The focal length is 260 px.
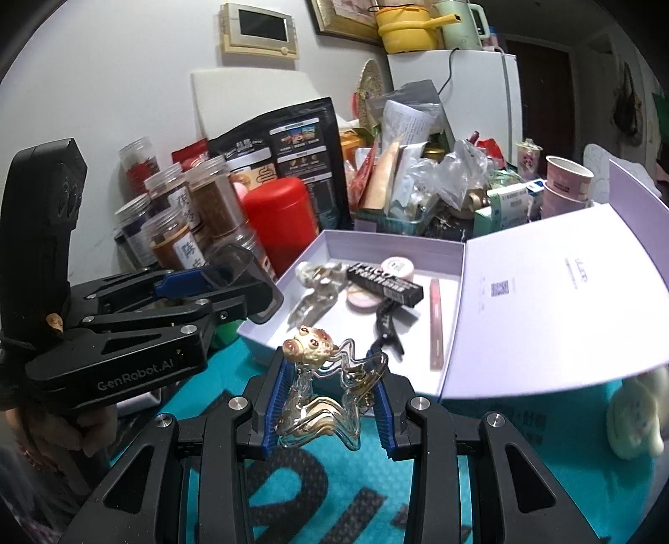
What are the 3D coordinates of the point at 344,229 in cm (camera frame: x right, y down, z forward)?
(2.9, -11.1, 50.1)

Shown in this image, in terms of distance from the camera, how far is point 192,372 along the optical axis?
87 mm

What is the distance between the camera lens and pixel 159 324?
0.311ft

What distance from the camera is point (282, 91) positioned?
1.606ft

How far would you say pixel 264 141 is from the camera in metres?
0.392

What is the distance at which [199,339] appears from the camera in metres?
0.088

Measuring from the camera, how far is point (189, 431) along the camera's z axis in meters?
0.065

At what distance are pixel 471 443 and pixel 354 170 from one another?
0.583 m

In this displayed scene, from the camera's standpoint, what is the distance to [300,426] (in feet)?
0.307

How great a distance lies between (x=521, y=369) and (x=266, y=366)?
0.272m

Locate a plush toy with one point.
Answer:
(636, 423)

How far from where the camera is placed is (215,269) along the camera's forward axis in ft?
0.559

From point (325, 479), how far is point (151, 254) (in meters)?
0.352

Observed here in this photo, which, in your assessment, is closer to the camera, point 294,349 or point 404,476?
point 294,349

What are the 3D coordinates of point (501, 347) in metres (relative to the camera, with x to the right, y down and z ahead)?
(0.134, 0.049, 0.165)

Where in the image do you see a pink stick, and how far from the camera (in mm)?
(436,327), 276 mm

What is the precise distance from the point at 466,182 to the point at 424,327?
0.882 feet

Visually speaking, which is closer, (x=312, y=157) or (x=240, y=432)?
(x=240, y=432)

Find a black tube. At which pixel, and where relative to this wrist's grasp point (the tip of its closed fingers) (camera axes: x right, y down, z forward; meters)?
(385, 280), offset (0.068, -0.042, 0.185)

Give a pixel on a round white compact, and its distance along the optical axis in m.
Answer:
(399, 266), 0.355 m
